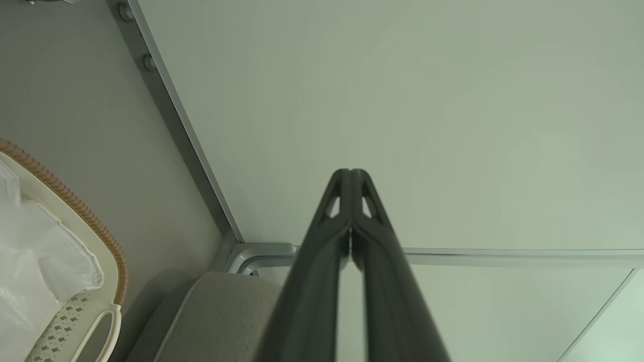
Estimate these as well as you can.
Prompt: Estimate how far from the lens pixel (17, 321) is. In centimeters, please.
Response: 38 centimeters

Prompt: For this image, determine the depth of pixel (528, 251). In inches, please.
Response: 31 inches

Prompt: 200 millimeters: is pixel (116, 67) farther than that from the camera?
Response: Yes

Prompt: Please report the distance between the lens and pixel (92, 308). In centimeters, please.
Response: 43 centimeters

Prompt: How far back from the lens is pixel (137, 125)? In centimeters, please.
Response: 65 centimeters

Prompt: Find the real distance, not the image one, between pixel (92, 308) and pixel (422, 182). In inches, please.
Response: 25 inches

